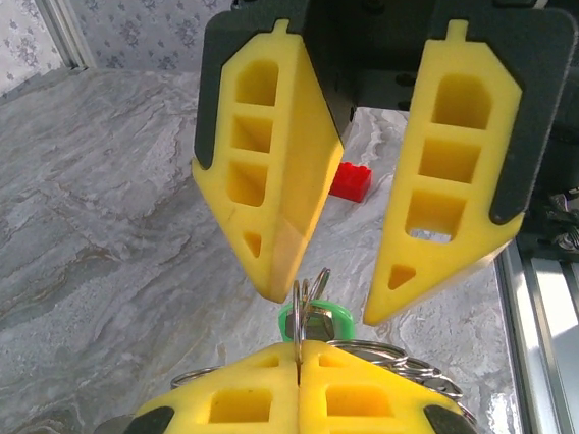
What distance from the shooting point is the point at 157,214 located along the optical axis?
1.331 feet

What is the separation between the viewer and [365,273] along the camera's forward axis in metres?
0.332

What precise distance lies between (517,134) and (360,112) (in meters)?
0.468

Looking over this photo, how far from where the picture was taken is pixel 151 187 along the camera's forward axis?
44.0cm

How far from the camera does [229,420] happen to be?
0.073m

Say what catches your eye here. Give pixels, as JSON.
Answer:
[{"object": "keyring", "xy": [311, 294]}]

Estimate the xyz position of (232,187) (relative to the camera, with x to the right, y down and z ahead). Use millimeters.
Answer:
(-14, -7, 101)

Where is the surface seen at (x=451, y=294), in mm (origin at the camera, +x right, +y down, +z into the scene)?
(126, 61, 311)

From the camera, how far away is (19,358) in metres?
0.299

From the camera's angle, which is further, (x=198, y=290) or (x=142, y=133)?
(x=142, y=133)

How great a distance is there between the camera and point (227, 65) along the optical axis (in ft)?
0.319

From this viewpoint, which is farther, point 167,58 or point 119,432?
point 167,58

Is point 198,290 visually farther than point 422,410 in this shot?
Yes

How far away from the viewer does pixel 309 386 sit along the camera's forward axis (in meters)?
0.070

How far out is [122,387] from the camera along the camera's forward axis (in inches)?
10.88

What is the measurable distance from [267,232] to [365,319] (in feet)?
0.098

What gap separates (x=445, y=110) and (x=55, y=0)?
0.857 m

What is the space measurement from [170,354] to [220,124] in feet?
0.788
